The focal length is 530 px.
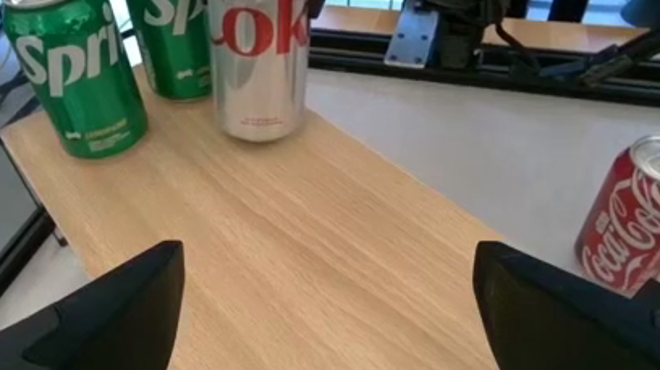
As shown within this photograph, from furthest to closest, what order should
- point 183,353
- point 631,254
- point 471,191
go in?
point 471,191, point 631,254, point 183,353

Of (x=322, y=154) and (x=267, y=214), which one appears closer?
(x=267, y=214)

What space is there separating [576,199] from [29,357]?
1.789 feet

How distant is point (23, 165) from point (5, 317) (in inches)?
6.37

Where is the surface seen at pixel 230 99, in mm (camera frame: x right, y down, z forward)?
(-66, -56, 336)

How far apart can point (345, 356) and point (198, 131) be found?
209 millimetres

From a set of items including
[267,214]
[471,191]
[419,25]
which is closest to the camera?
[267,214]

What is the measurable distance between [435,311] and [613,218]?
0.693 ft

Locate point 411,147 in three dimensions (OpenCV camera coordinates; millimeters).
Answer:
(87, -41, 587)

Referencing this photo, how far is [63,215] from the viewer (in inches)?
13.05

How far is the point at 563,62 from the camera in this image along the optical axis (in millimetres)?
663

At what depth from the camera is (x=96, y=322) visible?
0.222 ft

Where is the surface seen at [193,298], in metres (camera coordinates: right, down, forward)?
(-0.077, 0.063, 0.287)

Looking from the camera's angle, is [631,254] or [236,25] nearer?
[236,25]

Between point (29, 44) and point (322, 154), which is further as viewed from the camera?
point (322, 154)

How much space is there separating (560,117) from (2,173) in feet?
5.942

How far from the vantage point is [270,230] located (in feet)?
1.054

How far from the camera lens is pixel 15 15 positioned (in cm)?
28.1

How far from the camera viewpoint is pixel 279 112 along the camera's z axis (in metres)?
0.345

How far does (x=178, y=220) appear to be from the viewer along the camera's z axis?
0.329 m

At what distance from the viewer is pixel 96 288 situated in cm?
7.8

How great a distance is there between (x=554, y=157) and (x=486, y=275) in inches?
20.17

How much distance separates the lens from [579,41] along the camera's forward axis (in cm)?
69.9
